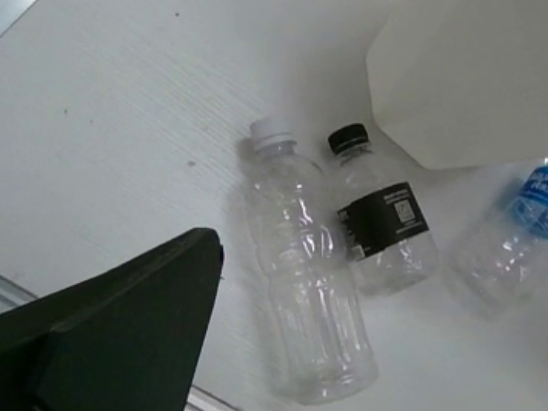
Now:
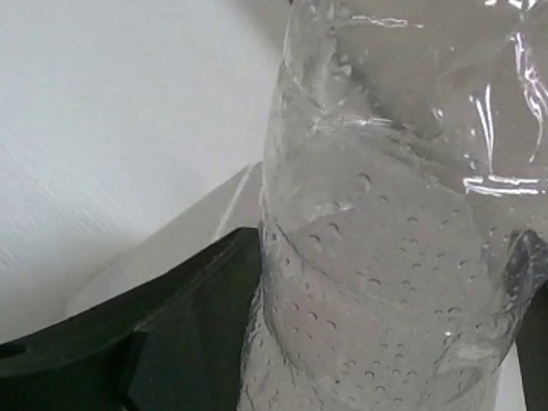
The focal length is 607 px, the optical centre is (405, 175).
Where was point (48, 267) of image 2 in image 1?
[344, 20]
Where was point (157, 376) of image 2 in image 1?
on the gripper
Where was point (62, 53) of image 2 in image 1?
out of view
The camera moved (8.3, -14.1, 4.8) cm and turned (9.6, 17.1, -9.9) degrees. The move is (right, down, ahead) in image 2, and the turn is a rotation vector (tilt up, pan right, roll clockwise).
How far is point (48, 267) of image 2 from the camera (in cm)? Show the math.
In image 1: (344, 20)
Lens distortion: small
With the camera's turn undone = (344, 20) rotated by (-9.6, -17.1, 9.9) degrees = (176, 93)
Parallax in y = 93 - 267 = -174 px
Pixels from centre = 93 - 175 = -82 px
Depth = (focal length * move down - pixels from centre * move ahead) / parallax = (607 * (-14.1) - (-82) * 4.8) / (-174) = (-8558.7 - (-393.6)) / (-174) = -8165.1 / (-174) = 46.9 cm
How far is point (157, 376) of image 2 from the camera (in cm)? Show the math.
In image 1: it moves with the camera, so can't triangulate
Estimated depth: about 9.0 cm
